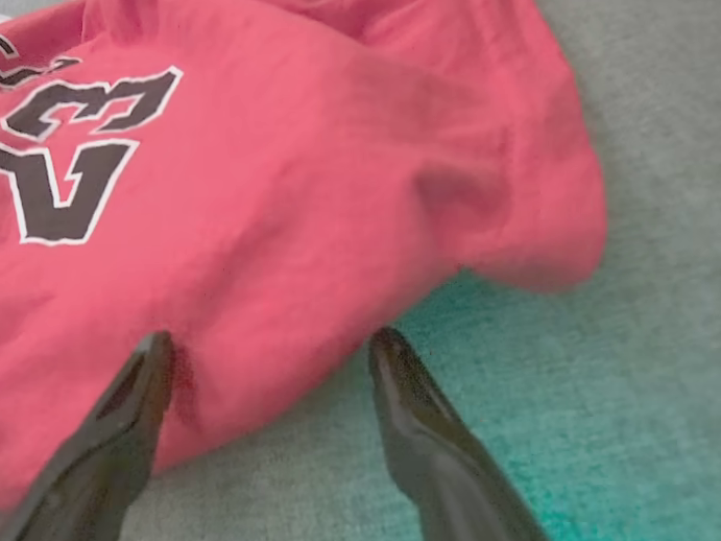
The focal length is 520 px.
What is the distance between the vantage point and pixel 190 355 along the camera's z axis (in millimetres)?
104

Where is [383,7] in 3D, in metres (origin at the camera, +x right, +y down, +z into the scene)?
(0.007, -0.084, 0.173)

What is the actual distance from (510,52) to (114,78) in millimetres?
156

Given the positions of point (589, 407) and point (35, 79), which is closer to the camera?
point (589, 407)

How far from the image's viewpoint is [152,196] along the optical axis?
140 millimetres

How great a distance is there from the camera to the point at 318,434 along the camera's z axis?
0.10 m

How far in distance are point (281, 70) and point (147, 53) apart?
11.2 cm

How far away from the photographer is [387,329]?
4.17 inches

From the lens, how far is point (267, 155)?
0.11 m

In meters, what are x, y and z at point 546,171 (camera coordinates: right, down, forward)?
(0.039, -0.021, 0.120)

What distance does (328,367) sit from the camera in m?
0.10

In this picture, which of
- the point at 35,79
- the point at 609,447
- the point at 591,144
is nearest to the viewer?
the point at 609,447

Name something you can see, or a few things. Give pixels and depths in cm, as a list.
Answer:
- green glow (534, 389): 10.4 cm

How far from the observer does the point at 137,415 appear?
0.267 ft

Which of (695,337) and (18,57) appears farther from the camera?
(18,57)

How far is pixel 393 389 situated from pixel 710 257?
0.231ft

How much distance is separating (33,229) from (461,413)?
143mm

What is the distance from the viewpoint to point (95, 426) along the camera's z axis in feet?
0.25
